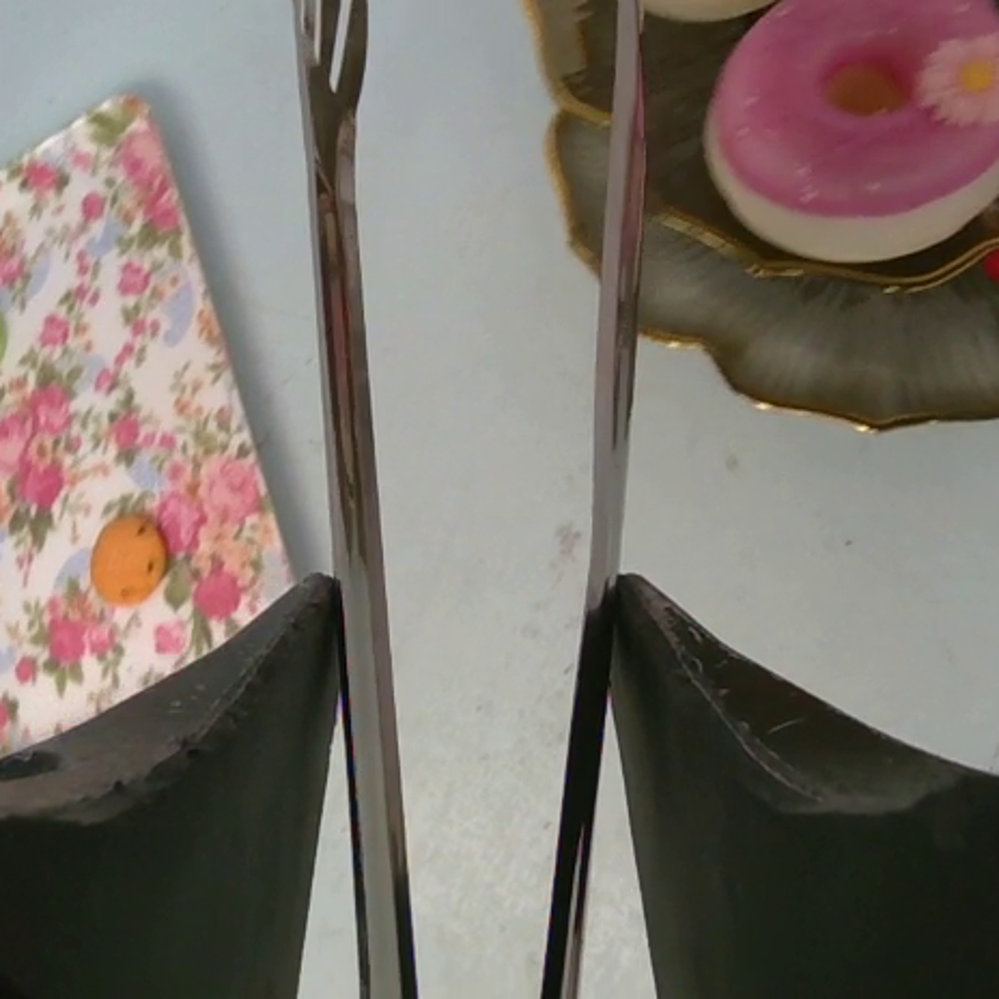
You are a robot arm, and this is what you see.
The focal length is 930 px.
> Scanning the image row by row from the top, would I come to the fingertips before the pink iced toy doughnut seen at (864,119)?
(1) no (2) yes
(1)
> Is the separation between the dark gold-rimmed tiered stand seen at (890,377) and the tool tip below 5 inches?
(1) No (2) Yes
(1)
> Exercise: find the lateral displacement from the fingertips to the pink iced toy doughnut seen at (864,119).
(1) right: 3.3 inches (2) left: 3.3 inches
(1)
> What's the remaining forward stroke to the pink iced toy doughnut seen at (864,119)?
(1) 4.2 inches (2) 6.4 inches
(1)
